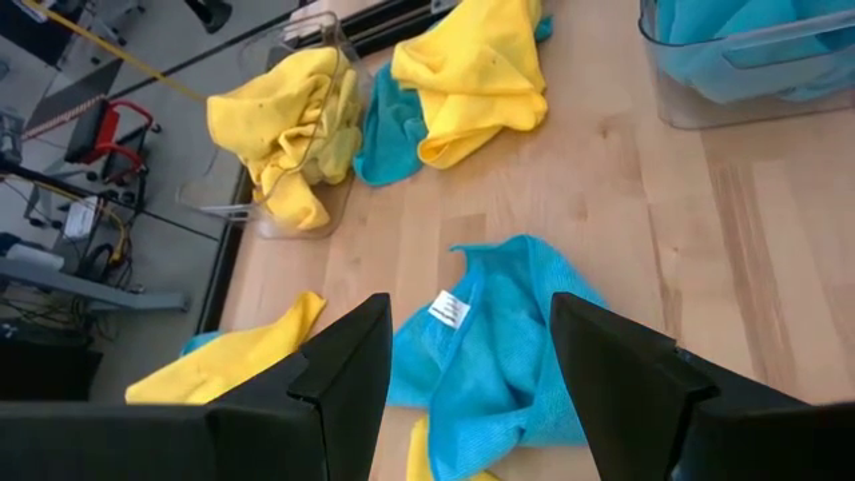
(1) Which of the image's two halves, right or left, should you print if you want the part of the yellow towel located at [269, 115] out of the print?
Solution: right
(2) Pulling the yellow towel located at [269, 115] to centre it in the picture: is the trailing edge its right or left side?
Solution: left
